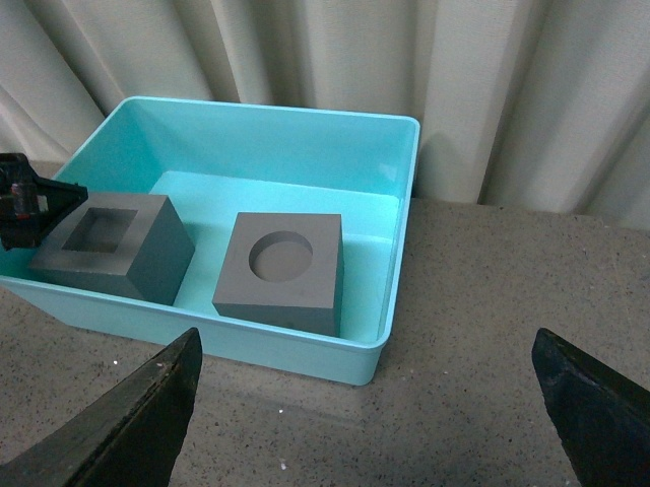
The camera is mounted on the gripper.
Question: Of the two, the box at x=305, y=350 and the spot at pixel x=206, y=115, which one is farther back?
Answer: the spot at pixel x=206, y=115

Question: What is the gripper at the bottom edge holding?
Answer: Nothing.

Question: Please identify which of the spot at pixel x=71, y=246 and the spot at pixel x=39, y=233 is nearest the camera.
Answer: Going with the spot at pixel x=39, y=233.

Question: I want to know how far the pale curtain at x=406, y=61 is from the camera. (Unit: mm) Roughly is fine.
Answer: Looks like 385 millimeters.

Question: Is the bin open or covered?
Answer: The bin is open at the top.

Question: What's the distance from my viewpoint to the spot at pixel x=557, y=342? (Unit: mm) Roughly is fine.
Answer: It's about 91 millimeters away.

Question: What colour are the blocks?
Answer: The blocks are dark grey.

